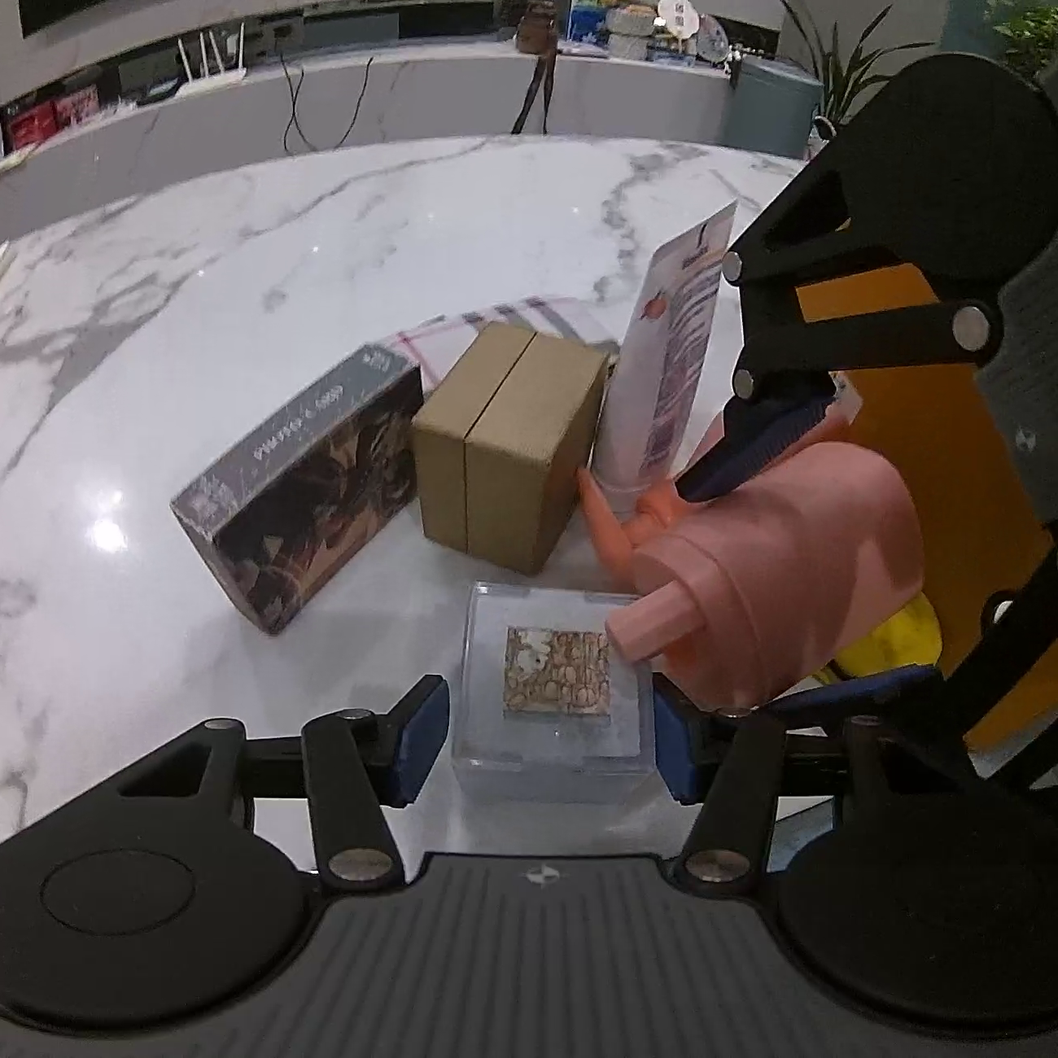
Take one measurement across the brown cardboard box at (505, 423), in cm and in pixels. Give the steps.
Physical size ≈ 7.8 cm
Edges: (467, 552), (532, 333)
Size in the image = √((532 − 467)² + (552 − 333)²) = 228 px
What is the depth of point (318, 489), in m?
0.18
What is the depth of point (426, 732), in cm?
12.6
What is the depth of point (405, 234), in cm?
35.4
